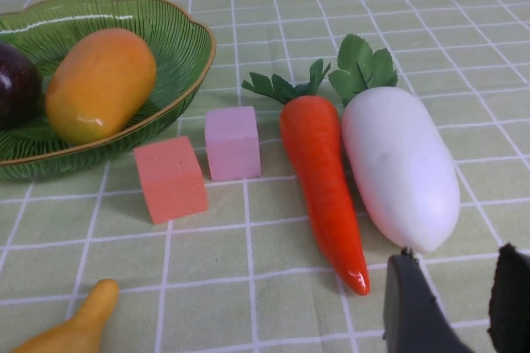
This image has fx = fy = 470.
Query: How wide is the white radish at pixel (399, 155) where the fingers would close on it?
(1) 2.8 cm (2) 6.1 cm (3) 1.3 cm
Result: 2
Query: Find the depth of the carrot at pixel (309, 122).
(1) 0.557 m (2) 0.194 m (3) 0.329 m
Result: 3
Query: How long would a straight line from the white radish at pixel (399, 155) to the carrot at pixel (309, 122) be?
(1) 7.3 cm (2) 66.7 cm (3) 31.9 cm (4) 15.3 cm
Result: 1
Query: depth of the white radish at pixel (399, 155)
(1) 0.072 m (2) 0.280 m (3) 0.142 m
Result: 2
